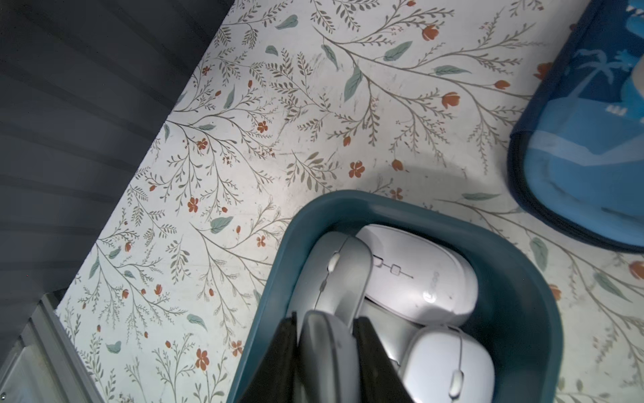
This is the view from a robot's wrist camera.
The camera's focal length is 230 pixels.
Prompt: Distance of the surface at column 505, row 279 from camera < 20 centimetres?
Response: Yes

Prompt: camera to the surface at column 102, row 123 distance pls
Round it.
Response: 31 centimetres.

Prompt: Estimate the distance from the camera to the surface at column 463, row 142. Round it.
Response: It's 20 centimetres away.

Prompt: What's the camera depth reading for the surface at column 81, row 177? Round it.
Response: Roughly 31 centimetres from the viewpoint.

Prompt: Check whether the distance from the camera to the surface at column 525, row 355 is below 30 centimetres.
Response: Yes

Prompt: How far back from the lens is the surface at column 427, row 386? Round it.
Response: The surface at column 427, row 386 sits about 14 centimetres away.

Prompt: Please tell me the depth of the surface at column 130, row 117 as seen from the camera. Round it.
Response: 33 centimetres.

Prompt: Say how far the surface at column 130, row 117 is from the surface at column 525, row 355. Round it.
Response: Approximately 48 centimetres.

